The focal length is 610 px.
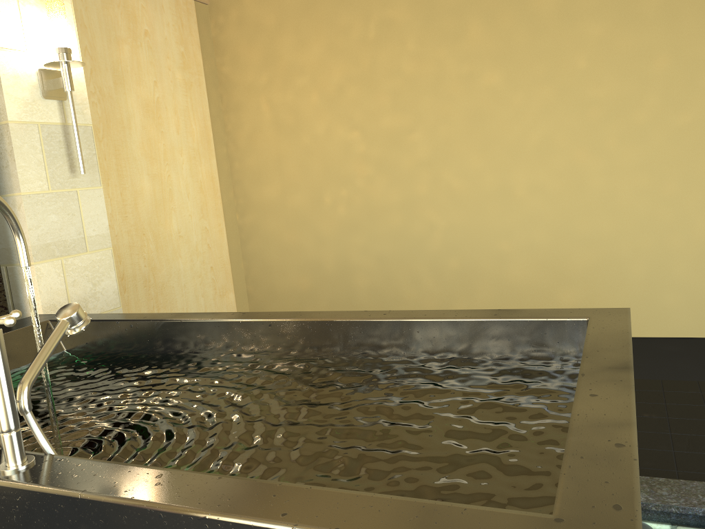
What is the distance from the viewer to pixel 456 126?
392cm

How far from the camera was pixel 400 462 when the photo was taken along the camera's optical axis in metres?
1.10

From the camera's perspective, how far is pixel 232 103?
456 centimetres

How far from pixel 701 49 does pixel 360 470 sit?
329 centimetres

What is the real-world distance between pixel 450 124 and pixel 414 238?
2.60ft

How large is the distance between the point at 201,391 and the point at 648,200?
2947 mm

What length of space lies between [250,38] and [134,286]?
6.51 ft

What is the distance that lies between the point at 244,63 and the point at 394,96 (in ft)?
3.93

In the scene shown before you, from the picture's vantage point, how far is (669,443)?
236 cm

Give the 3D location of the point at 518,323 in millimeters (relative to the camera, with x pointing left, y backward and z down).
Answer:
(-424, -1563, 175)

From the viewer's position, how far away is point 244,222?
468 centimetres

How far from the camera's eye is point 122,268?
360 centimetres

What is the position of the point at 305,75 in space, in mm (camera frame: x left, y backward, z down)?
(331, -4283, -1261)

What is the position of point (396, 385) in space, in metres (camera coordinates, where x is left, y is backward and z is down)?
(-0.11, -1.49, 0.32)

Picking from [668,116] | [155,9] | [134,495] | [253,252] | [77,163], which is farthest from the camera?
[253,252]

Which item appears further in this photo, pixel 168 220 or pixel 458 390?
pixel 168 220

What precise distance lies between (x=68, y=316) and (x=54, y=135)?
2011 mm

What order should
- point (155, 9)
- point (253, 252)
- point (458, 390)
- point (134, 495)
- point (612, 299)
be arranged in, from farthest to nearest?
point (253, 252) > point (155, 9) > point (612, 299) > point (458, 390) > point (134, 495)

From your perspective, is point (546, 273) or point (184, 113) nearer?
point (546, 273)

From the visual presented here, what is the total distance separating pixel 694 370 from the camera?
307 centimetres

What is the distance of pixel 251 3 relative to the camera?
436 cm

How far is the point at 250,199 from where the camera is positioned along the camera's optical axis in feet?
15.2

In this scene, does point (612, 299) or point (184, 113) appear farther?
point (184, 113)
